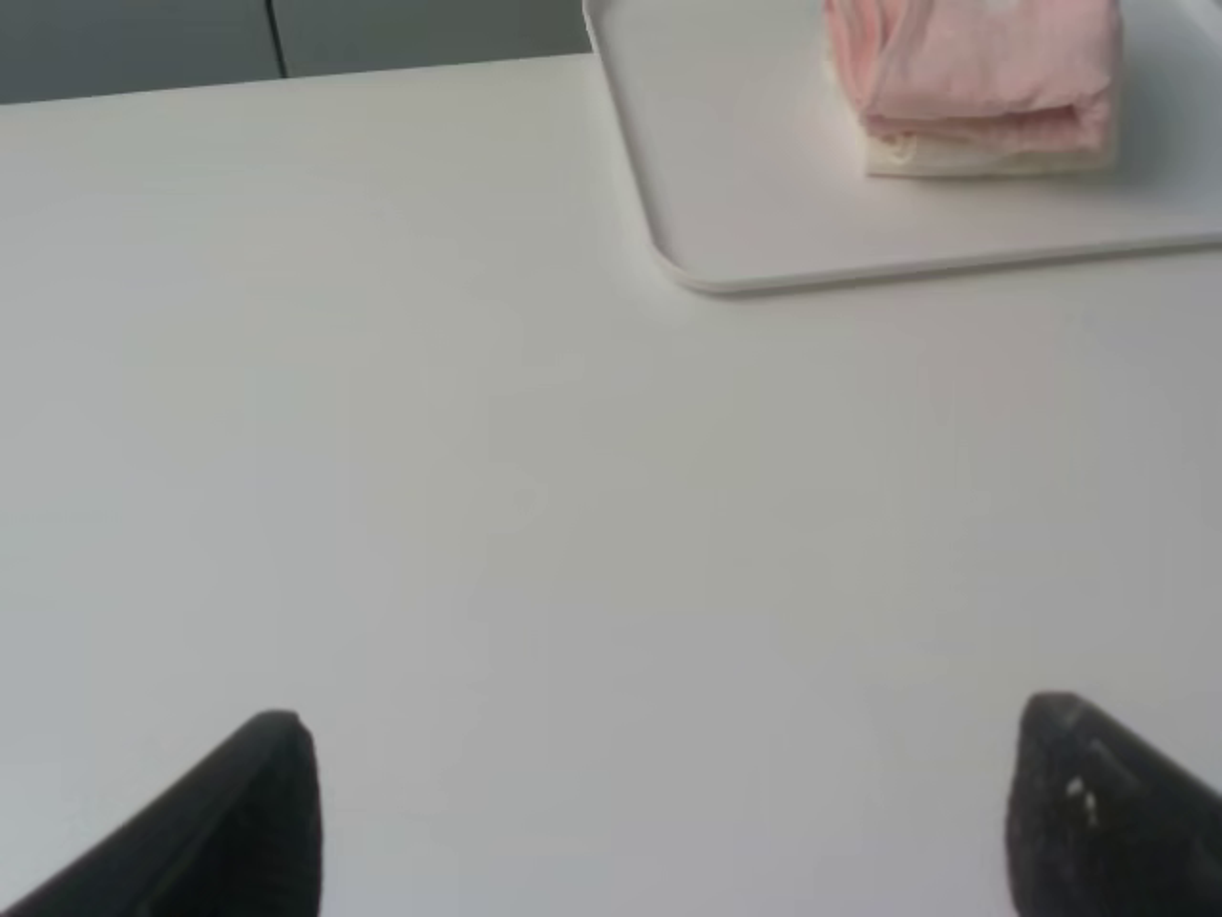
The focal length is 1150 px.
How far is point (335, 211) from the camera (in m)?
0.57
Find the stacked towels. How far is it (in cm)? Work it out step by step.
Location: (974, 77)
Edge pixels: (842, 88), (1117, 88)
Apparent span = 1117 - 842 = 275 px
Physical span: about 12.9 cm
Distance = focal length * physical span / apparent span = 1150 * 12.9 / 275 = 53.9 cm
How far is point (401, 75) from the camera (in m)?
0.64
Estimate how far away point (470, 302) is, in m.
0.54
